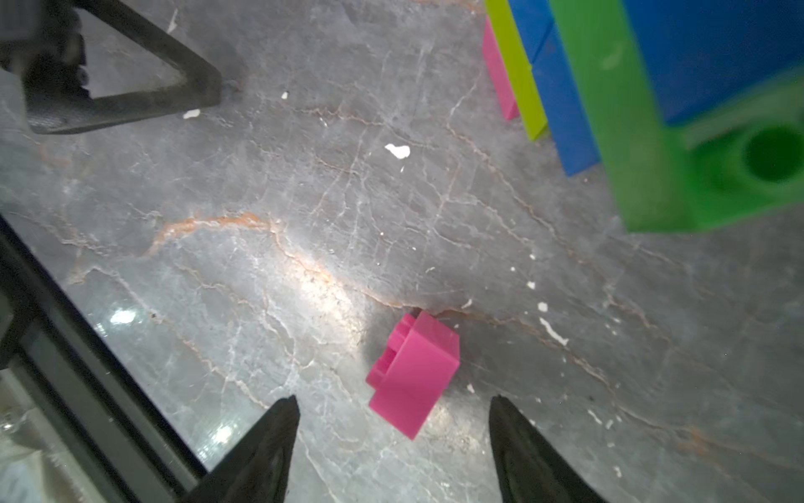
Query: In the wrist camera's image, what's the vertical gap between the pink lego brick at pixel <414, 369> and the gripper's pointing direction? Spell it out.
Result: One centimetre up
